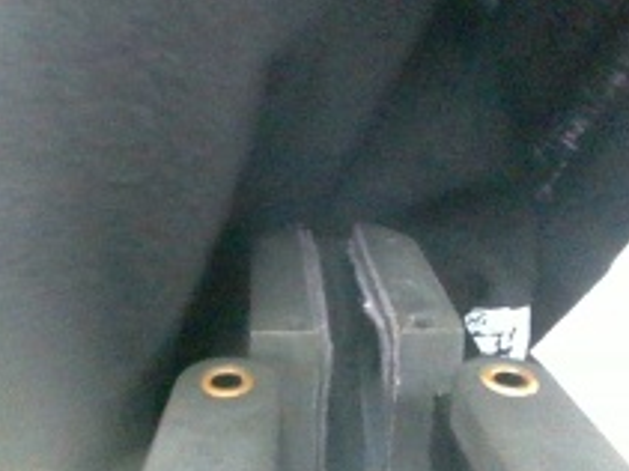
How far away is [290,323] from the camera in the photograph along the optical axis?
0.077m

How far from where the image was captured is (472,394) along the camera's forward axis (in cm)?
6.6

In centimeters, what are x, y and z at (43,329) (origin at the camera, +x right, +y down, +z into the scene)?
(-2.9, 1.0, 6.8)

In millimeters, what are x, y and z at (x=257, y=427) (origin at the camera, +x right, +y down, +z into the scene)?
(-6, 18, 62)

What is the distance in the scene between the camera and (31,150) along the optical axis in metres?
0.075

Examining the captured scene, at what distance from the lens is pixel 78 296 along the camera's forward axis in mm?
69

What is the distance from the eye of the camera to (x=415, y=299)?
0.081 m

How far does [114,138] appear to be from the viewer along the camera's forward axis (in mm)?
80

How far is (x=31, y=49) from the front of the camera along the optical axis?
0.074 meters

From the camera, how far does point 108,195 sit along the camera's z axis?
0.072m

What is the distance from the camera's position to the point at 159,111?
0.085 meters

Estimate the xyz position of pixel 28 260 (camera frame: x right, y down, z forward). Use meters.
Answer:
(-0.035, 0.003, 0.077)

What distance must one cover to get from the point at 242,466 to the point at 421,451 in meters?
0.029
